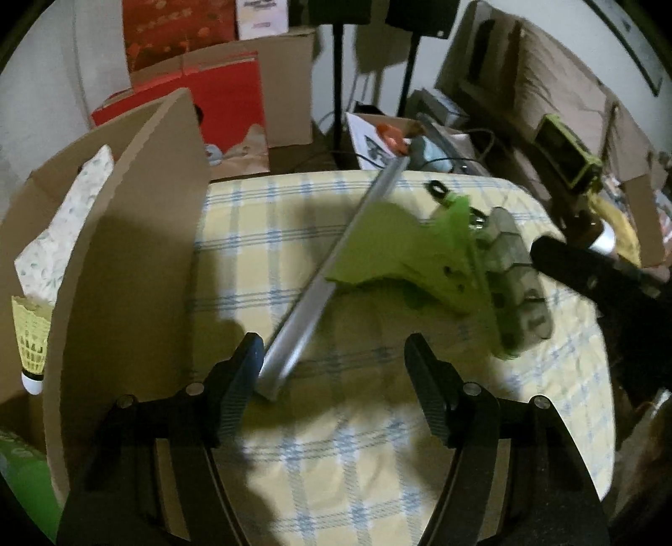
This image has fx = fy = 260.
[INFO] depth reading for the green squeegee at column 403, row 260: 15.2 cm.
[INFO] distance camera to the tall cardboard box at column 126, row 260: 8.6 cm.
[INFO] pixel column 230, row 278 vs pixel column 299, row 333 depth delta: 2.2 cm.
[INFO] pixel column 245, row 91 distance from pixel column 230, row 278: 34.8 cm.
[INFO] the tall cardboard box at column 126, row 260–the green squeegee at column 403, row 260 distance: 14.8 cm.
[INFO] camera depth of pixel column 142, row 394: 8.2 cm.
